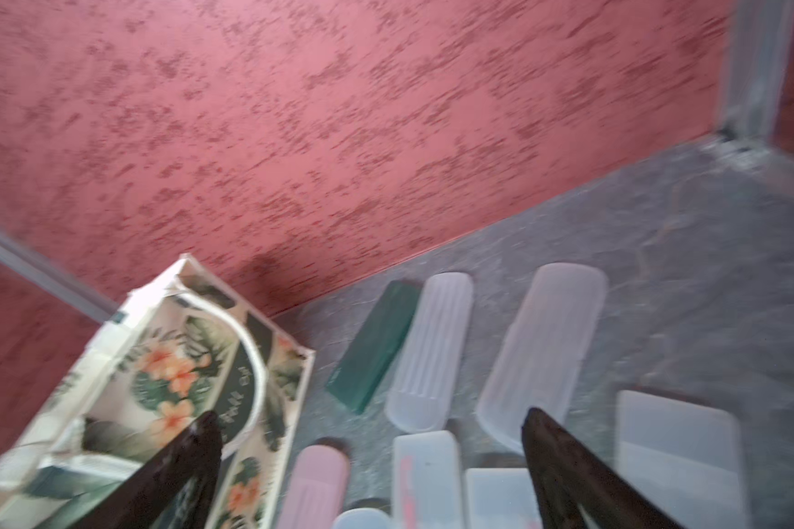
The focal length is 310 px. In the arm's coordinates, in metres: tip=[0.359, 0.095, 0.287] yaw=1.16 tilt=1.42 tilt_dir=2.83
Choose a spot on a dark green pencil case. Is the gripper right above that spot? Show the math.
Dark green pencil case: at (372, 353)
Where the gripper would land: below the picture
Error right in the picture ≈ -0.144 m
Error up in the picture ≈ 0.238 m
Picture right, in the arm's axes = (cos(yaw), sin(yaw)) = (cos(1.16), sin(1.16)) = (0.399, 0.917)
Picture up, in the arm's axes = (-sin(yaw), cos(yaw)) = (-0.917, 0.399)
Move = error right × picture right + error up × picture up = -0.144 × (0.399, 0.917) + 0.238 × (-0.917, 0.399) = (-0.276, -0.037) m
New position = tip + move = (0.359, 0.095) + (-0.276, -0.037) = (0.083, 0.058) m
Distance to move = √((-0.276)² + (-0.037)²) = 0.278 m
Lined up (within 0.02 m)? 0.278 ≥ 0.02, so no
